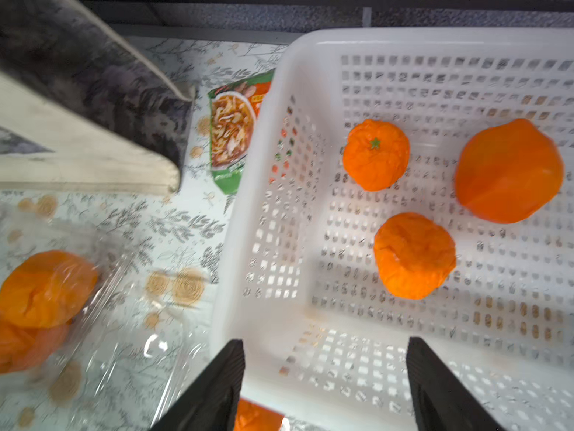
If the two vertical halves of the frame changed places, would the part of the white basket near (545, 321) be found to the right of the centre line? no
Is the orange near (415, 248) inside a full-height crop that spans from the image's right edge to the gripper? yes
